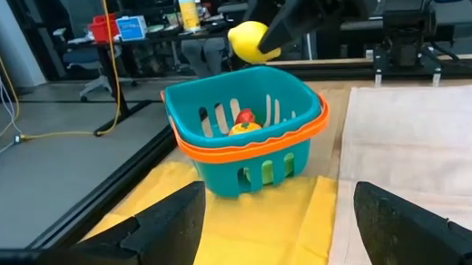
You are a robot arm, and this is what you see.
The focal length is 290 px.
hand lined up w/ the tub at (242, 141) to within 22 mm? No
How far in front of the end effector tip, along its axis, is the tub? [mm] Leave out the unit. 165
